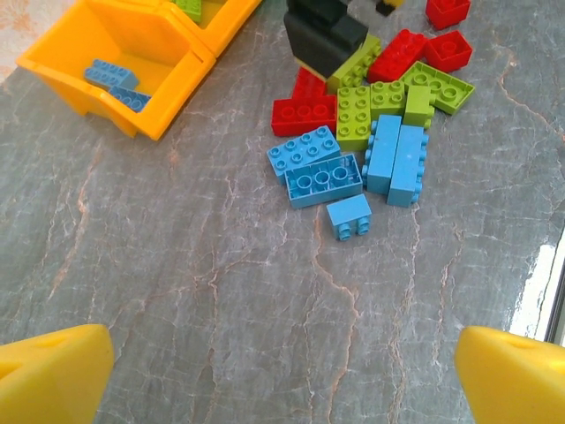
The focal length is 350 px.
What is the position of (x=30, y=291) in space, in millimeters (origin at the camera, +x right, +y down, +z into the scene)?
(-248, 78, 345)

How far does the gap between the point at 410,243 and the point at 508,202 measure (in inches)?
3.47

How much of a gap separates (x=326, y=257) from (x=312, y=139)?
0.373 feet

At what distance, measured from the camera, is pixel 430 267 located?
27.8 cm

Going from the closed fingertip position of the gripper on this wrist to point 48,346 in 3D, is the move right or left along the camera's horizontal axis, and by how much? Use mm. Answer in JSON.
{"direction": "left", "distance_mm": 52}

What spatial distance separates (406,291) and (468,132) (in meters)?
0.16

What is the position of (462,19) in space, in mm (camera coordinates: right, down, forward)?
(198, -208, 371)

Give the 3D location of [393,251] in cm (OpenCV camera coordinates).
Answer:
(9.6, 3.2, 28.9)

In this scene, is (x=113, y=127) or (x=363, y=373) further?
(x=113, y=127)

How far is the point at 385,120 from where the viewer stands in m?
0.31

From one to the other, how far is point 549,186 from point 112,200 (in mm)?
413

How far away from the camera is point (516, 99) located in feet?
1.07

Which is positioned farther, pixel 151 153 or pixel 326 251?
pixel 151 153

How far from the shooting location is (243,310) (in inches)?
11.56

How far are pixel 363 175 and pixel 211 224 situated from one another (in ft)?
0.49

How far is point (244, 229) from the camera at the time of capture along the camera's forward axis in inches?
12.82

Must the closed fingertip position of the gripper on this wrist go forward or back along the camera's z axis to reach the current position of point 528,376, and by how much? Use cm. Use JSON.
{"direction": "back", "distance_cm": 2.5}

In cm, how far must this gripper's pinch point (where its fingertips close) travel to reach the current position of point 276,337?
19.7

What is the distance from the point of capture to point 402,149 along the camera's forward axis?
0.29 metres

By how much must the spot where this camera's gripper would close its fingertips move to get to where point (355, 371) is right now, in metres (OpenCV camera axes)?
(0.056, 0.084, 0.164)

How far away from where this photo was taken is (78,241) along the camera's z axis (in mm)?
358

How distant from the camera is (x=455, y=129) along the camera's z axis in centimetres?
32.5

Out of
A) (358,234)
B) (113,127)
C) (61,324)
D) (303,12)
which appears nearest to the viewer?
(303,12)

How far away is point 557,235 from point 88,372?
1.061 feet

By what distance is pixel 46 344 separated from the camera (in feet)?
0.25

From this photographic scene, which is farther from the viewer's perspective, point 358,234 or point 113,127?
point 113,127

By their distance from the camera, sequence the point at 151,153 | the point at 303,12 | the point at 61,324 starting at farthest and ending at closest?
the point at 151,153
the point at 61,324
the point at 303,12
